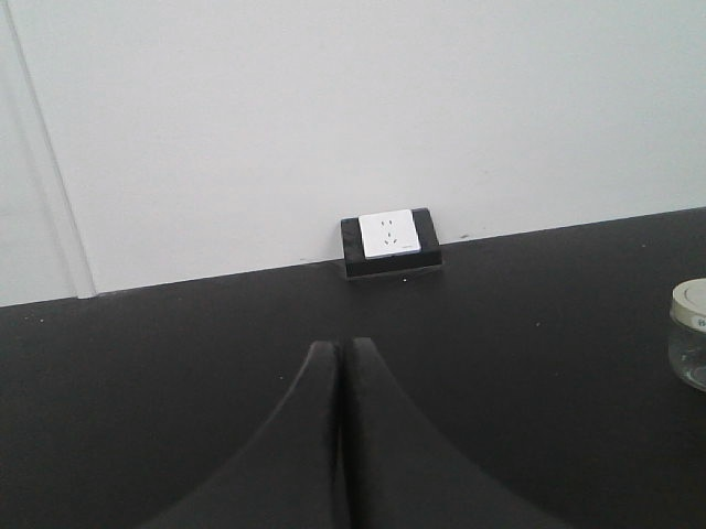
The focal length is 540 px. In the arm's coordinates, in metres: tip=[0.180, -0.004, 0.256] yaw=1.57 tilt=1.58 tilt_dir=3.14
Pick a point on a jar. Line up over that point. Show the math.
Jar: pixel (690, 332)
Going straight down, the gripper lands: below the image
Gap right in the image: about 0.274 m
Gap up in the image: about 0.286 m
Image right, in the arm's axes = (cos(yaw), sin(yaw)) = (cos(1.57), sin(1.57)) = (0.001, 1.000)
Image up, in the arm's axes = (-sin(yaw), cos(yaw)) = (-1.000, 0.001)
Move = gap right * image right + gap up * image up = 0.274 * (0.001, 1.000) + 0.286 * (-1.000, 0.001) = (-0.286, 0.274) m
Target = tip + move = (0.180, -0.004) + (-0.286, 0.274) = (-0.106, 0.270) m
Distance to move = sqrt((-0.286)^2 + 0.274^2) = 0.396 m
Lined up before the move (within 0.02 m)? 0.396 >= 0.02, so no
